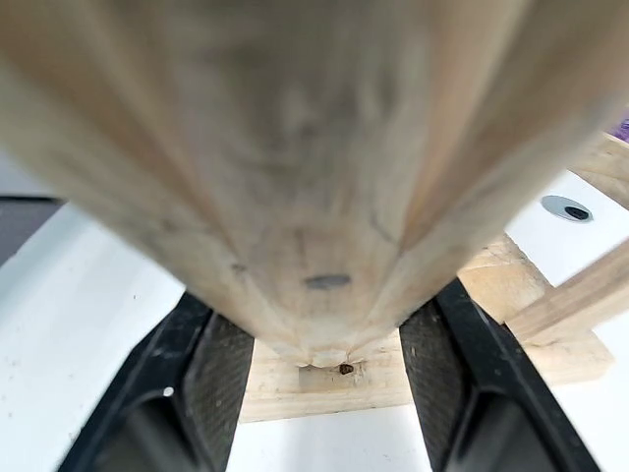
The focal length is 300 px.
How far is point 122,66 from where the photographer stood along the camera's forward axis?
3.3 centimetres

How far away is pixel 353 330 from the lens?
0.073m

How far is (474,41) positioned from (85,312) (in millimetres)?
286

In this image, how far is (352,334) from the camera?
0.244 ft

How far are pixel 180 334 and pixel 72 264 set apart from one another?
0.919 feet

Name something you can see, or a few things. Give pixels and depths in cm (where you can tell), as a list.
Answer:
- seat board (324, 394)
- blurred tilted leg (296, 147): 4.0 cm

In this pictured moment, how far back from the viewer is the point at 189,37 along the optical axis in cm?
3.2

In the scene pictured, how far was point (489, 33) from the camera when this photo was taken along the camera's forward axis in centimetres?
3.2

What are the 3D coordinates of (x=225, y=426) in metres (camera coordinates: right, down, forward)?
(-0.021, 0.040, 0.067)

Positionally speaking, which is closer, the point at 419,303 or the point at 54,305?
the point at 419,303

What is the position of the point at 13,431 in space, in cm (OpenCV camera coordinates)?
(-17.6, 10.6, 16.6)

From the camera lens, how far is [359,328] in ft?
0.236

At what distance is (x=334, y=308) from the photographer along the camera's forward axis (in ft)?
0.211

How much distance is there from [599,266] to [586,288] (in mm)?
13

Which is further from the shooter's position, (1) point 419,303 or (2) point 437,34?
(1) point 419,303

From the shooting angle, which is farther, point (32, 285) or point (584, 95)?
point (32, 285)

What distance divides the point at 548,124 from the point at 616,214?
17.95 inches

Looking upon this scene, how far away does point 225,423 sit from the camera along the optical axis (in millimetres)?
67
